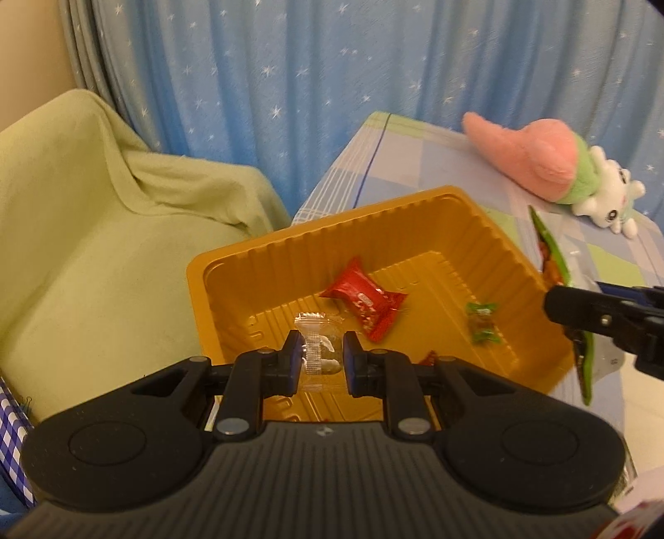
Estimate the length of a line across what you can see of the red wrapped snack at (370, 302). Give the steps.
Actual size ≈ 6.1 cm
Edges: (340, 275), (393, 323)
Apparent size = √((393 - 340)² + (323 - 275)²) = 72 px
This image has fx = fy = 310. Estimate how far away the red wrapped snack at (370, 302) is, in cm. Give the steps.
Distance from the camera = focal length · actual size / apparent size = 310 · 6.1 / 72 = 26.3 cm
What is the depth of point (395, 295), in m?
0.26
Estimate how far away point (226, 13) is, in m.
0.56
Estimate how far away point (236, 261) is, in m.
0.23
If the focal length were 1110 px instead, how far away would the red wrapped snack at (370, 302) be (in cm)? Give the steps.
Distance from the camera = focal length · actual size / apparent size = 1110 · 6.1 / 72 = 94.0 cm
